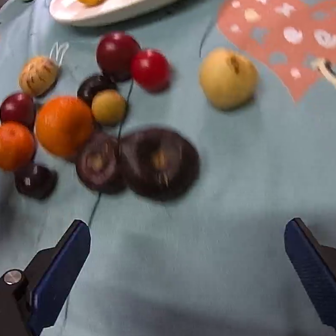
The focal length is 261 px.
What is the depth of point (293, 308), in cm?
11.0
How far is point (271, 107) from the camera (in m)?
0.168
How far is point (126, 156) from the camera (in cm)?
15.1
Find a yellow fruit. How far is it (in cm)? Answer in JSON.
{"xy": [228, 78], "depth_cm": 15.1}
